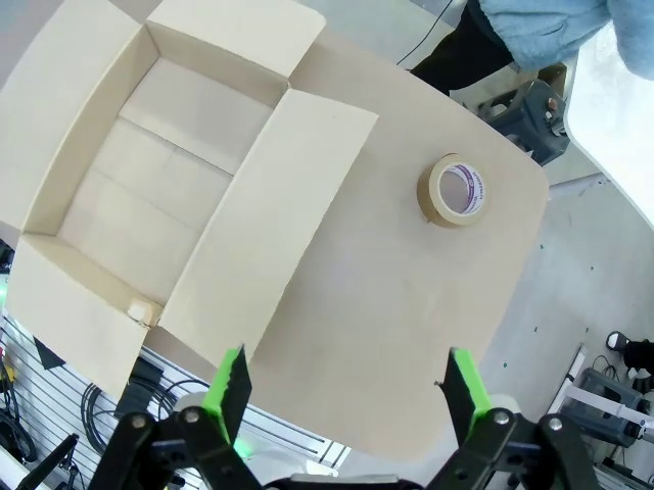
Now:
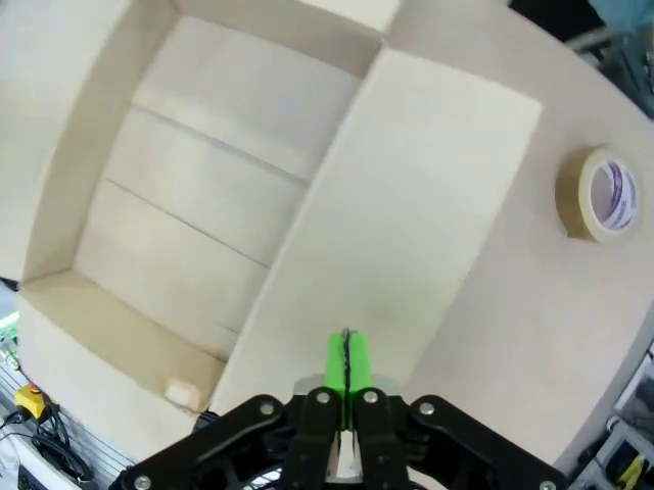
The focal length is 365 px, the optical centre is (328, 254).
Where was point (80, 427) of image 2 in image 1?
[30, 403]
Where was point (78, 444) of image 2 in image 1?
[26, 423]
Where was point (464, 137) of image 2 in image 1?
[328, 137]
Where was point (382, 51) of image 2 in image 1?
[287, 91]
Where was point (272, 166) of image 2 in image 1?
[213, 166]
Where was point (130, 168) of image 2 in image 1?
[112, 163]
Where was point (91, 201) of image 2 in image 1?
[79, 184]
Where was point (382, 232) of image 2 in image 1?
[277, 192]
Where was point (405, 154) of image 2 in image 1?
[293, 149]
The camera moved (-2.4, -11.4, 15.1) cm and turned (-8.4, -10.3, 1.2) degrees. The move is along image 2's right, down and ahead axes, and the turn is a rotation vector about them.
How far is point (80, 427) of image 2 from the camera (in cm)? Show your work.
In image 1: (30, 403)
Lens distortion: too large to triangulate
Depth by eye ≈ 59.2 cm
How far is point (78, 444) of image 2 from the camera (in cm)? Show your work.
In image 1: (26, 423)
Lens distortion: too large to triangulate
Depth by eye ≈ 59.9 cm
